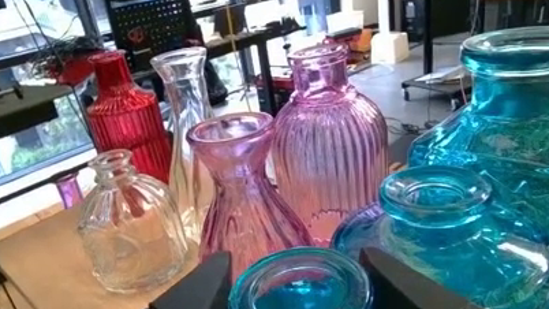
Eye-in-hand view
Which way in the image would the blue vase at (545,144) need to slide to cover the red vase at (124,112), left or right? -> Left
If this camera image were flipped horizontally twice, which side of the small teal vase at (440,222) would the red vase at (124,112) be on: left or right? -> Left
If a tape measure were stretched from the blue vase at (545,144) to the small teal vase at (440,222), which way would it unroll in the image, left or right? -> Left
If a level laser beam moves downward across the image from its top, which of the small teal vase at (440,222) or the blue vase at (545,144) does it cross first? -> The blue vase
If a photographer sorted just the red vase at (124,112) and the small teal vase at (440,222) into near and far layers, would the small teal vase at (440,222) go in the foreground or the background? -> The foreground
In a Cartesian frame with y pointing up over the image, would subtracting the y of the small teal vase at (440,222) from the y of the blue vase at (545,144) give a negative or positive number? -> Positive
